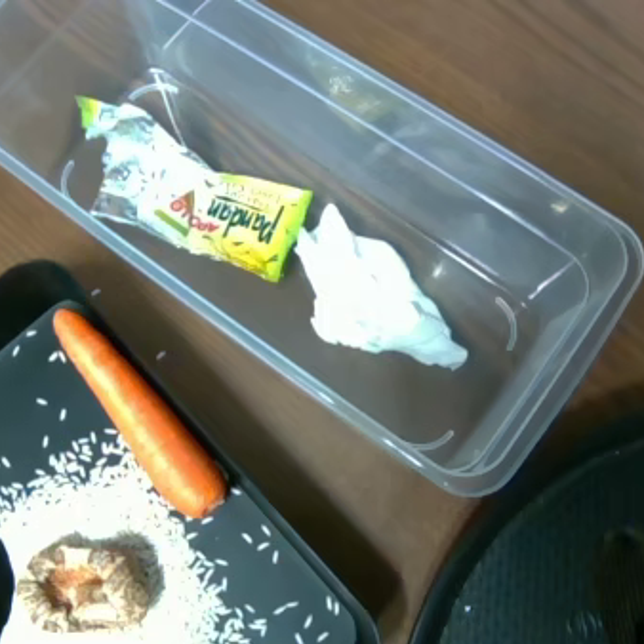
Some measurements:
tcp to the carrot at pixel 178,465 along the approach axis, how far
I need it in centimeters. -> The carrot at pixel 178,465 is 18.2 centimeters ahead.
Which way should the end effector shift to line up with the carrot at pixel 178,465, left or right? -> I'm going with left.
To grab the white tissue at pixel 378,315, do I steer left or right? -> Right, no doubt.
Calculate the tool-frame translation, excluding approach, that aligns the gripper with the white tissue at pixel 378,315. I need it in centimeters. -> Go 3.9 centimeters to the right and 5.5 centimeters down.
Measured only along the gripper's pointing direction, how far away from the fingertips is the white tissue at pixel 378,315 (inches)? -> 8.7 inches along the approach axis.
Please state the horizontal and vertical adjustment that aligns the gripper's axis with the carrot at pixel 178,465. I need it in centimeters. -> To center the carrot at pixel 178,465 on the tool axis, the gripper moves 6.3 centimeters to the left and 12.0 centimeters down.
